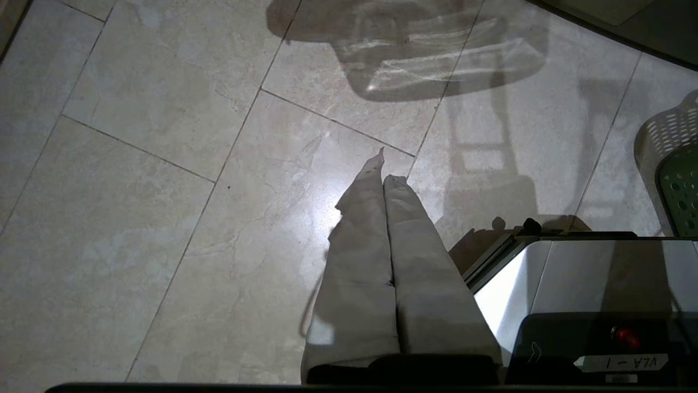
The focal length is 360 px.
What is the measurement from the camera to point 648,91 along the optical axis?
71.7cm

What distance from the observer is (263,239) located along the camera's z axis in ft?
2.291

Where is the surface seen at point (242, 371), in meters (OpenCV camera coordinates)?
(-0.206, 0.334, 0.688)

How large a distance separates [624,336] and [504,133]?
0.409 meters

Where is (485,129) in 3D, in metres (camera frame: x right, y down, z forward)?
(0.273, -0.141, 0.711)

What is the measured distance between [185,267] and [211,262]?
52mm

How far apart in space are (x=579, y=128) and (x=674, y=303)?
387 millimetres

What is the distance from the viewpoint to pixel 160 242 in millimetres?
697

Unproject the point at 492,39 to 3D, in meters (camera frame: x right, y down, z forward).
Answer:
(0.291, -0.326, 0.721)

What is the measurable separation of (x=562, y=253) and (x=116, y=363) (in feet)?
2.633

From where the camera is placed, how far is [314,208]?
0.702 meters

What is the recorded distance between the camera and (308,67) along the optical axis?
715 mm

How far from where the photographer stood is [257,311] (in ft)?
2.273

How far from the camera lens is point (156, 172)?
702 millimetres

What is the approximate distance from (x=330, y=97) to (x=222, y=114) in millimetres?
216

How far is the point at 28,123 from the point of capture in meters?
0.704

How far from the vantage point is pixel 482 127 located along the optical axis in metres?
0.711

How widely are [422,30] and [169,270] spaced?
2.280 feet
